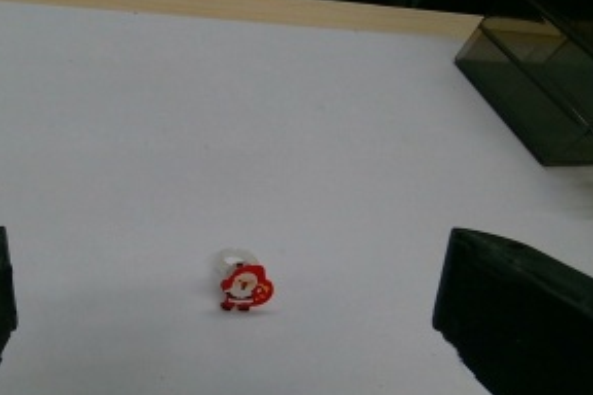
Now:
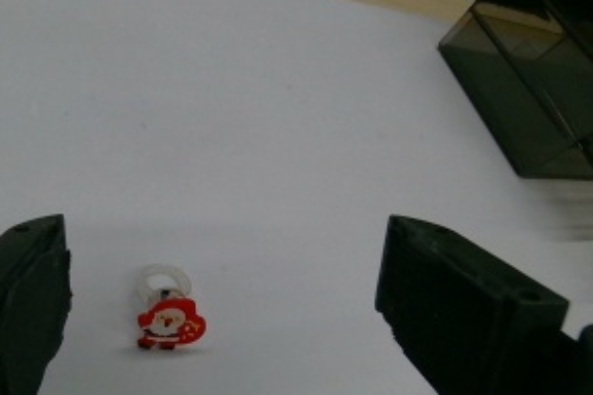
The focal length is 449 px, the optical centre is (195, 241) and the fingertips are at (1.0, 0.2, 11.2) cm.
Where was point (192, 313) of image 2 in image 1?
[263, 277]
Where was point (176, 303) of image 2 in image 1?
[249, 268]
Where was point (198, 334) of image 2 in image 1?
[268, 295]
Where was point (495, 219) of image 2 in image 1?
[520, 203]
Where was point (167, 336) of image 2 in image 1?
[244, 298]
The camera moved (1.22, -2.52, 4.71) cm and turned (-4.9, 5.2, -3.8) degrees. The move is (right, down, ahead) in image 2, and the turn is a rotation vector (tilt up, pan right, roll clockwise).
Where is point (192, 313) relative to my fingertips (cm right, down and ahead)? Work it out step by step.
In image 1: (263, 277)
Lens distortion: small
Corrected for the turn = (263, 277) rotated by (4.9, -5.2, 3.8) degrees = (220, 241)
Shift in y = 241 - 313 = -72 px
Pixels from centre = 241 - 241 = 0 px
Depth = (focal length · move down - pixels from centre · move ahead) / shift = (449 · (-2.52) - 0 · 4.71) / (-72) = (-1131.48 - 0) / (-72) = -1131.48 / (-72) = 15.7 cm
Right of the camera = (x - centre x) · depth / focal length = (192 - 195) · 15.7 / 449 = -0.1 cm
Down from the camera = (y - centre y) · depth / focal length = (313 - 241) · 15.7 / 449 = 2.5 cm
From the fingertips = (right, down, depth) - fingertips = (-0.1, 2.5, 15.7) - (1.0, 0.2, 11.2) = (-1.1, 2.3, 4.5) cm
Between the fingers? no
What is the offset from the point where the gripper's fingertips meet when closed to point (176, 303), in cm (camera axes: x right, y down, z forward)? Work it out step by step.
In image 1: (249, 268)
Lens distortion: small
Corrected for the turn = (249, 268) rotated by (4.9, -5.2, 3.8) degrees = (207, 232)
Shift in y = 232 - 303 = -71 px
Pixels from centre = 232 - 241 = -9 px
Depth = (focal length · move down - pixels from centre · move ahead) / shift = (449 · (-2.52) - (-9) · 4.71) / (-71) = (-1131.48 - (-42.39)) / (-71) = -1089.09 / (-71) = 15.3 cm
Right of the camera = (x - centre x) · depth / focal length = (176 - 195) · 15.3 / 449 = -0.6 cm
Down from the camera = (y - centre y) · depth / focal length = (303 - 241) · 15.3 / 449 = 2.1 cm
From the fingertips = (right, down, depth) - fingertips = (-0.6, 2.1, 15.3) - (1.0, 0.2, 11.2) = (-1.6, 1.9, 4.1) cm
Between the fingers? no
